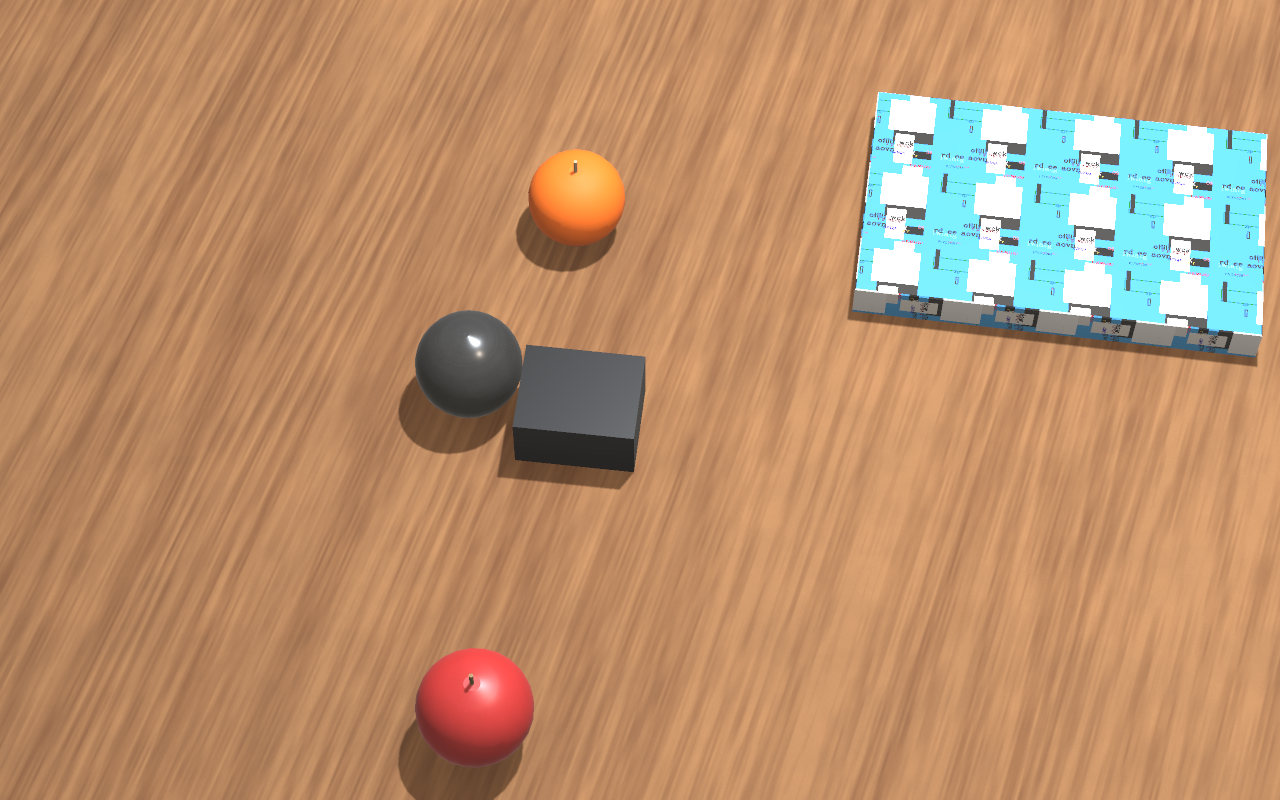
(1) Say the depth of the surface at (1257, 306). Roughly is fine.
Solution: The depth is 1.8 metres.
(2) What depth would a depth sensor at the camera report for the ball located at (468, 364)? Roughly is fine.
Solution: 1.7 metres from the camera.
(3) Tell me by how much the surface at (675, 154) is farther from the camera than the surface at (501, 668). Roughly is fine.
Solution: My estimate is 0.3 metres.
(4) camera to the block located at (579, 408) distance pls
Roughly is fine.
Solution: Approximately 1.7 metres.
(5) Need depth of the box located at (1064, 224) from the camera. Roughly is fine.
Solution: I'd estimate 1.8 metres.
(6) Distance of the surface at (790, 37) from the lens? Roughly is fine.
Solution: Estimated at 1.9 metres.
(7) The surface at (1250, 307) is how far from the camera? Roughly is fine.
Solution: It's roughly 1.8 metres from the lens.
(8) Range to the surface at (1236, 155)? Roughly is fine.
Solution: Around 1.8 metres.
